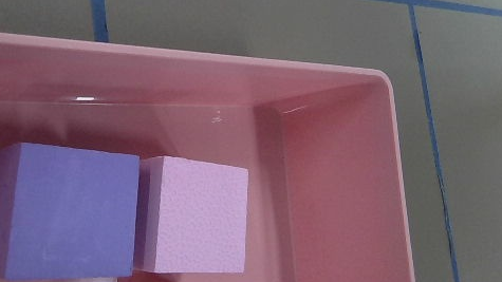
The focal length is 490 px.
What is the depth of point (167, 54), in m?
0.229
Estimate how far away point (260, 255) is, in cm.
37.7
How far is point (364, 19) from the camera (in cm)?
51.5
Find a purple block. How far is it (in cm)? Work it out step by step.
Location: (61, 205)
Opposite edges: (54, 278), (64, 148)
Span in the image = √((64 - 54)² + (278 - 148)²) = 130 px
Physical span ≈ 6.0 cm
Depth = focal length × physical span / span in the image = 490 × 6.0 / 130 = 22.6 cm
